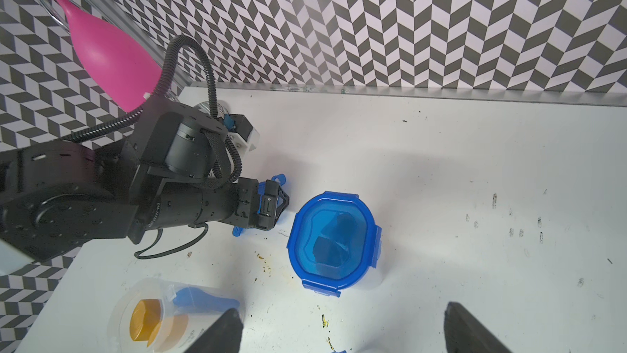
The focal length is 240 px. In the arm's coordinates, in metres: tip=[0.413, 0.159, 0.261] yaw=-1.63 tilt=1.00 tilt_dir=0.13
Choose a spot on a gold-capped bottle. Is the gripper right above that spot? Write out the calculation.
Gold-capped bottle: at (144, 320)
Where the gripper would land: (384, 325)
Error right in the image: about -0.267 m
Error up in the image: about 0.000 m
Image right, in the arm's axes = (cos(yaw), sin(yaw)) = (cos(-1.63), sin(-1.63)) = (-0.059, -0.998)
Image up, in the arm's axes = (-sin(yaw), cos(yaw)) = (0.998, -0.059)
Move = error right * image right + error up * image up = -0.267 * (-0.059, -0.998) + 0.000 * (0.998, -0.059) = (0.016, 0.266) m
Target = tip + move = (0.413, 0.159) + (0.016, 0.266) = (0.429, 0.425) m
Length of the move = sqrt(0.016^2 + 0.266^2) = 0.266 m
Lined up (within 0.02 m)? 0.266 >= 0.02, so no
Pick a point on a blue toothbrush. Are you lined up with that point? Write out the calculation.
Blue toothbrush: at (205, 298)
Where the gripper would land: (384, 325)
Error right in the image: about -0.224 m
Error up in the image: about 0.025 m
Image right, in the arm's axes = (cos(yaw), sin(yaw)) = (cos(-1.63), sin(-1.63)) = (-0.059, -0.998)
Image up, in the arm's axes = (-sin(yaw), cos(yaw)) = (0.998, -0.059)
Move = error right * image right + error up * image up = -0.224 * (-0.059, -0.998) + 0.025 * (0.998, -0.059) = (0.038, 0.222) m
Target = tip + move = (0.413, 0.159) + (0.038, 0.222) = (0.451, 0.381) m
Length of the move = sqrt(0.038^2 + 0.222^2) = 0.225 m
Lined up (within 0.02 m)? 0.225 >= 0.02, so no
